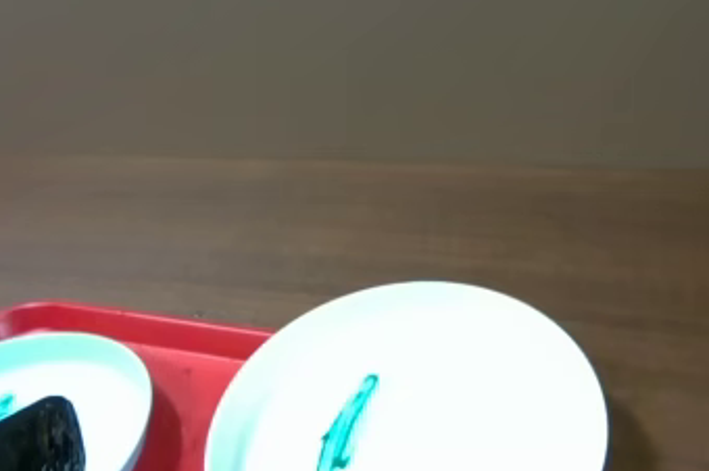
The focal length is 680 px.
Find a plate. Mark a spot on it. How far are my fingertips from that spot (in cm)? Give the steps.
Where the fingertips would meet: at (405, 431), depth ≈ 9.5 cm
Plate: at (405, 444), depth ≈ 32.3 cm
Forward = object depth - fingertip depth = 32.3 - 9.5 = 22.8 cm
Right of the fingertips ≈ 0.0 cm
Down from the fingertips ≈ 9.0 cm
Distance = sqrt(forward^2 + right^2 + down^2) = sqrt(22.8^2 + 0.0^2 + 9.0^2) = 24.5 cm
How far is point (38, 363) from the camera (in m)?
0.406
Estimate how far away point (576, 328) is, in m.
0.409
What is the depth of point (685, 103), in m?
0.571
